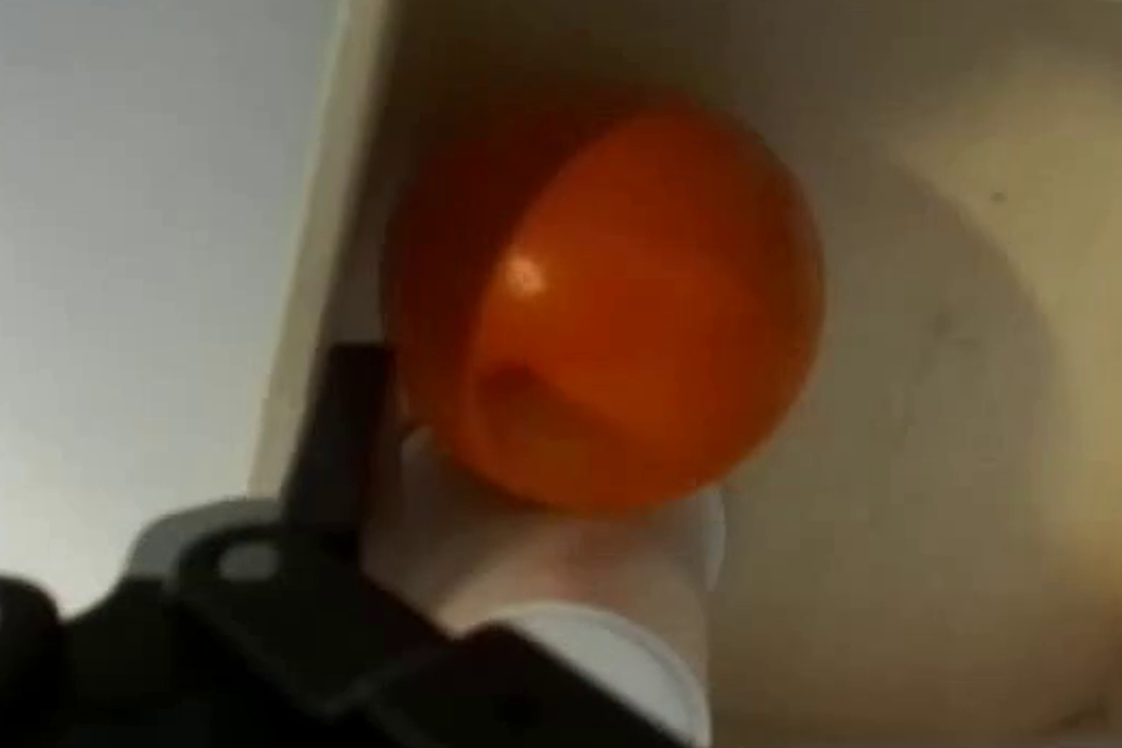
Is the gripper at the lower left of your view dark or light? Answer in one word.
Dark

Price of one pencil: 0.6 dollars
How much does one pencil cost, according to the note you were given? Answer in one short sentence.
One pencil costs 0.6 dollars.

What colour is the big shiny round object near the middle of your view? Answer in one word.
Orange

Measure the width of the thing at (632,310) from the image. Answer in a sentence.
The thing at (632,310) measures 4.8 centimeters across.

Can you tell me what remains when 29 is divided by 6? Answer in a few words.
A remainder of 5

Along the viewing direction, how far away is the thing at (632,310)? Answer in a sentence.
The depth of the thing at (632,310) is 16.4 centimeters.

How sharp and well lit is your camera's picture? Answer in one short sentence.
The picture is blurry and rather dim.

